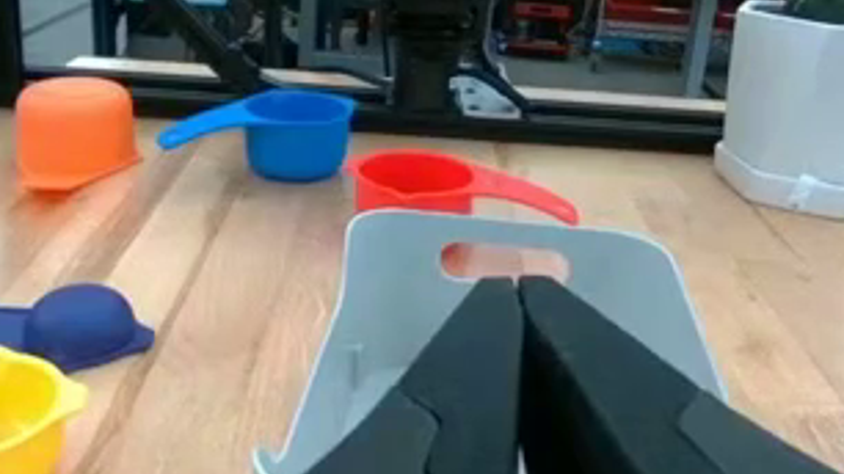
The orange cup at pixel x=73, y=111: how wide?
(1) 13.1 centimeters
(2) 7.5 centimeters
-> (2) 7.5 centimeters
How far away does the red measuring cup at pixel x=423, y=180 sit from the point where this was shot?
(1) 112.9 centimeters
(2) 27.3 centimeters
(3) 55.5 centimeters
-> (3) 55.5 centimeters
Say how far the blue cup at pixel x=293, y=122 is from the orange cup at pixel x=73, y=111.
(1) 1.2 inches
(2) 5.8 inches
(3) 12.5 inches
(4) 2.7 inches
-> (2) 5.8 inches
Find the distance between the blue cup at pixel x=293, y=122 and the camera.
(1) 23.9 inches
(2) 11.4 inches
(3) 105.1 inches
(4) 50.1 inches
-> (1) 23.9 inches
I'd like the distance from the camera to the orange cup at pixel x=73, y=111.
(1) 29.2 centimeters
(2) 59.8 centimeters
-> (2) 59.8 centimeters
